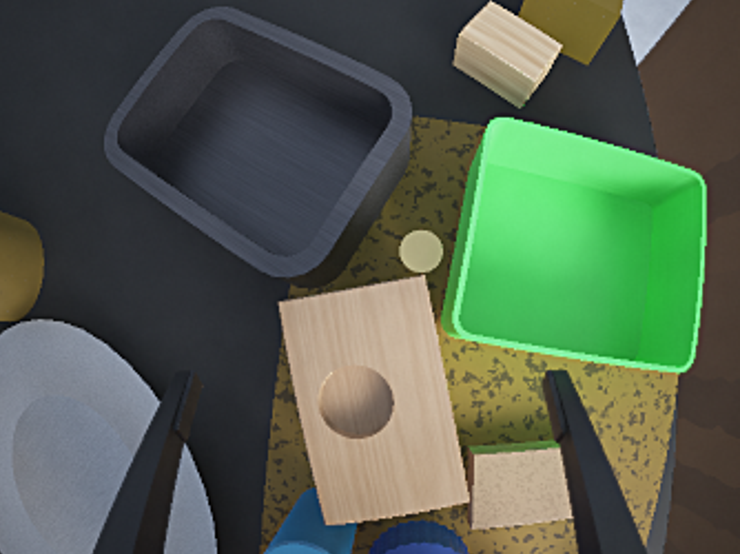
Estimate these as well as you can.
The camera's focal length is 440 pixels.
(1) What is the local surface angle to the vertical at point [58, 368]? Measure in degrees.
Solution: ~73°
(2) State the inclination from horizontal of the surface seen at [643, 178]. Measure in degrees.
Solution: ~90°
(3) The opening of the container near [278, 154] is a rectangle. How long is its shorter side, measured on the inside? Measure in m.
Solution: ~0.09 m
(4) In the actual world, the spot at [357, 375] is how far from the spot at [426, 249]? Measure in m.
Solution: ~0.09 m
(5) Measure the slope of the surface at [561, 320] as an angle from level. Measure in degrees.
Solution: ~0°
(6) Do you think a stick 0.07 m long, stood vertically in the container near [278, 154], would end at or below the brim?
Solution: nope
